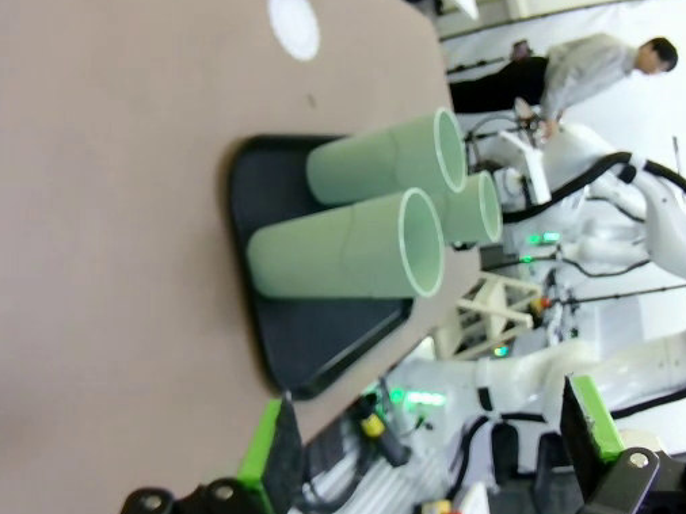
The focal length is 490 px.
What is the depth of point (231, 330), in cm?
40.4
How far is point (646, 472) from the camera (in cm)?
8.5
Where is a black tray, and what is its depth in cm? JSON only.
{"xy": [312, 338], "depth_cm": 50.4}
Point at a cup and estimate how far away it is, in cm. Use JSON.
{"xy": [372, 248], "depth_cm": 36.5}
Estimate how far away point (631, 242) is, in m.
2.29
